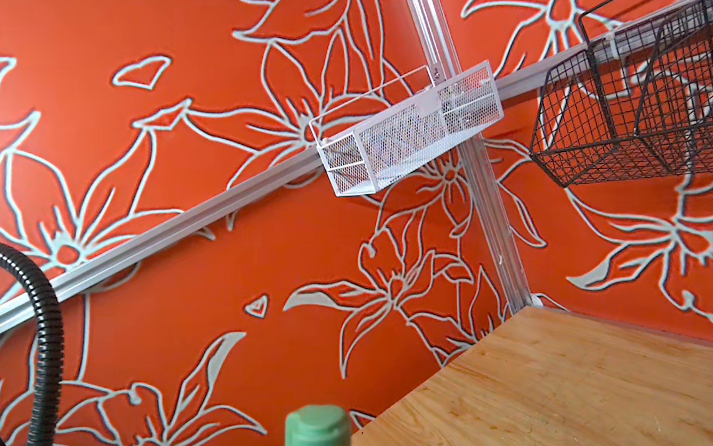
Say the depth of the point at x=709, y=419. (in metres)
The camera is 0.487 m from the point at x=709, y=419.

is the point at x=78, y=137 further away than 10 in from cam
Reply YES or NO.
YES

